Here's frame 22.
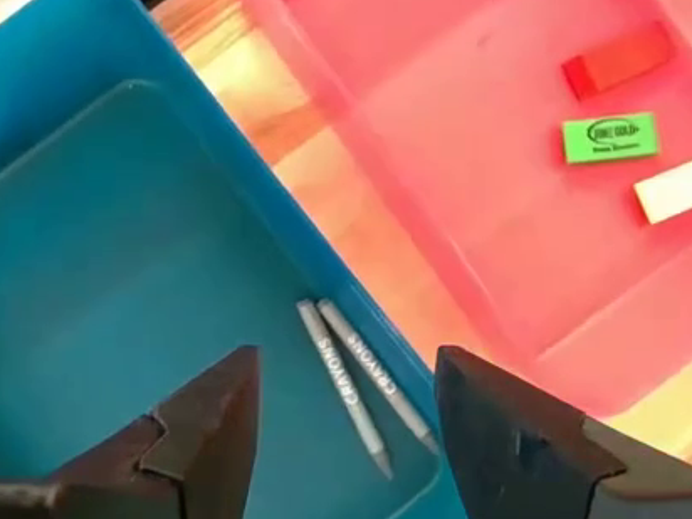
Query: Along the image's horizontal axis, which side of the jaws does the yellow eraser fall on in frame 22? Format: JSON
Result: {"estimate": "right"}
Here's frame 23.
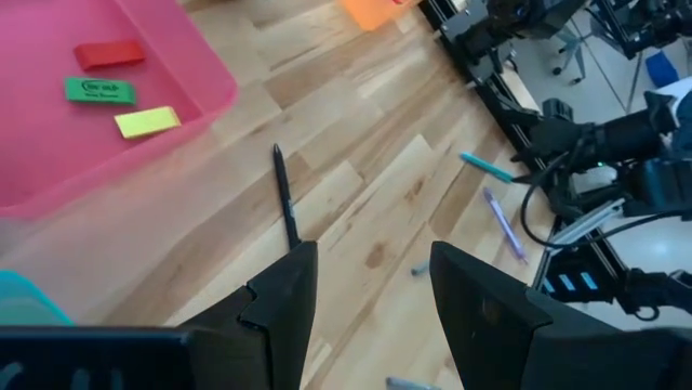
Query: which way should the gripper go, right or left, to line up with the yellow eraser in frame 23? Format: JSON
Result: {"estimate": "left"}
